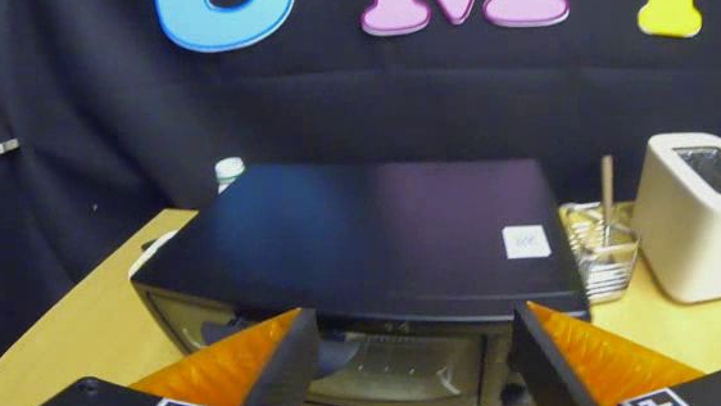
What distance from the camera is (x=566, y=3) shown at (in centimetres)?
58.3

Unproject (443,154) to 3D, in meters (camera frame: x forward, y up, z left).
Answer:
(0.757, 0.100, -0.151)

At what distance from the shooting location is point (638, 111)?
0.67m

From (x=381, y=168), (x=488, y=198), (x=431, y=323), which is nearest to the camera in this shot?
(x=431, y=323)

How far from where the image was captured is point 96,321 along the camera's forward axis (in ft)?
1.62

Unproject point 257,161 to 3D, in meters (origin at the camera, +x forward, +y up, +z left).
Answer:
(0.807, 0.089, 0.204)

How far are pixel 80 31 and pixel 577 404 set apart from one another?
0.95 m

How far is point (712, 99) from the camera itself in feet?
2.07

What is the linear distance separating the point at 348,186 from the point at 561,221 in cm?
19.1

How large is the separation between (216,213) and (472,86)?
0.51 metres

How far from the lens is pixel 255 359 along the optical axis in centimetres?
12.0

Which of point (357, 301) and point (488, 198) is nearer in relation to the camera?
point (357, 301)

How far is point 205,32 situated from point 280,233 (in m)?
0.56

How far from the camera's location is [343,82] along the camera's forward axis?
2.317 ft

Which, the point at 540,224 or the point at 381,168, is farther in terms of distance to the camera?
the point at 381,168

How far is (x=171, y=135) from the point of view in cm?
78.2

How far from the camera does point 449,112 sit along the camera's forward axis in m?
0.71

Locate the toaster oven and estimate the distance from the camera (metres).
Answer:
(368, 243), 0.304 metres
